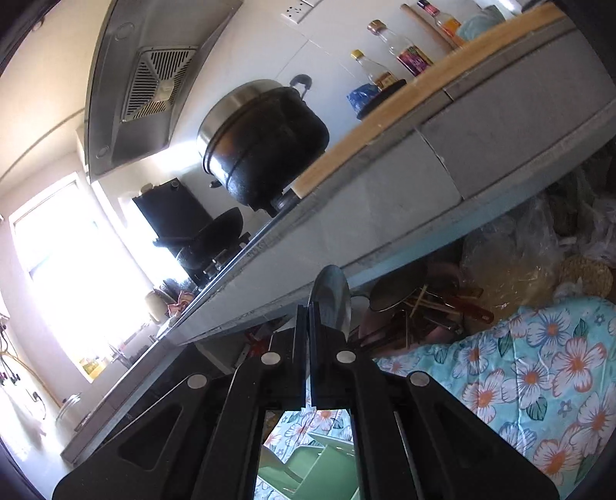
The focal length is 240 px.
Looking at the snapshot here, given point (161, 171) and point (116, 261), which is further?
point (116, 261)

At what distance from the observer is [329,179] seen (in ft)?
0.562

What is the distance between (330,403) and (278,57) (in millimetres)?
892

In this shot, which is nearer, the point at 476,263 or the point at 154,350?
the point at 476,263

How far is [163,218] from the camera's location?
1.006m

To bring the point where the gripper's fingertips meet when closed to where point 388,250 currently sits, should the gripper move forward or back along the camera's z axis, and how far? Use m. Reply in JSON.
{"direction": "forward", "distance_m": 0.050}

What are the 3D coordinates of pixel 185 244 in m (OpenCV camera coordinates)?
(-0.350, -0.028, 0.630)

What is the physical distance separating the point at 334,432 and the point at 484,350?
245 millimetres

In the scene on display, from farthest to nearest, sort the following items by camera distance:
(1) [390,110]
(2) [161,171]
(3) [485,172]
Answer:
(2) [161,171] > (1) [390,110] > (3) [485,172]

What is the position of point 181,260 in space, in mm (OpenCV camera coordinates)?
(-416, 23, 720)

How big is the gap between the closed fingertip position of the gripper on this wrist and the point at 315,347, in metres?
0.040

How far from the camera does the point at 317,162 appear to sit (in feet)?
0.661

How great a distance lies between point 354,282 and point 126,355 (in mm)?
1579

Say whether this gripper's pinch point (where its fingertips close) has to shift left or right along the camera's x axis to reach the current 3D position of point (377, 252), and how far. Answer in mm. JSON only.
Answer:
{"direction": "right", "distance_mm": 57}

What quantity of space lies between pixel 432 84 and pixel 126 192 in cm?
166.2

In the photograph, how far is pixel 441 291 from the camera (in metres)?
0.418

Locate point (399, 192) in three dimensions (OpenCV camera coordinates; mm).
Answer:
(65, -42, 150)

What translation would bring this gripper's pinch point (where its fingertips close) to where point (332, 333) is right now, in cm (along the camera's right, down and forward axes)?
(1.1, -0.1, -2.9)

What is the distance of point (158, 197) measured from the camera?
3.360ft

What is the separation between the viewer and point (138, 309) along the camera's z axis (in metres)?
1.331

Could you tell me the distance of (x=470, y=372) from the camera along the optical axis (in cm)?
21.1

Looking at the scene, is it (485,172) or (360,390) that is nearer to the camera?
(360,390)

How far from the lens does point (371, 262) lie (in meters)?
0.193

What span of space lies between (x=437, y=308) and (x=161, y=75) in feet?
3.777

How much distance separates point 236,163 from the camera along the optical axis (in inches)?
16.52

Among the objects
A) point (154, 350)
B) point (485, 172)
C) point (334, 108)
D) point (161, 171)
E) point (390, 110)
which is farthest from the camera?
point (161, 171)

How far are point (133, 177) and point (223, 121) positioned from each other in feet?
4.664
